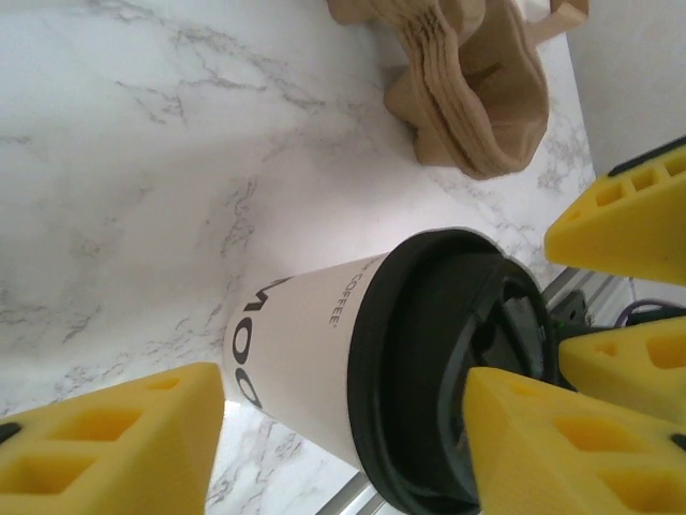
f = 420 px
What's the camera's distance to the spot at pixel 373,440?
Roughly 10.6 centimeters.

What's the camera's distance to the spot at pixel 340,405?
Roughly 11.5 centimeters.

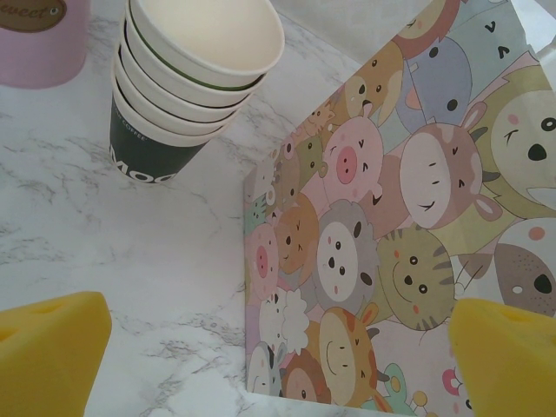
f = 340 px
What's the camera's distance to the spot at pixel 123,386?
Roughly 24.9 centimeters.

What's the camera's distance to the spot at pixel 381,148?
Roughly 20.3 centimeters.

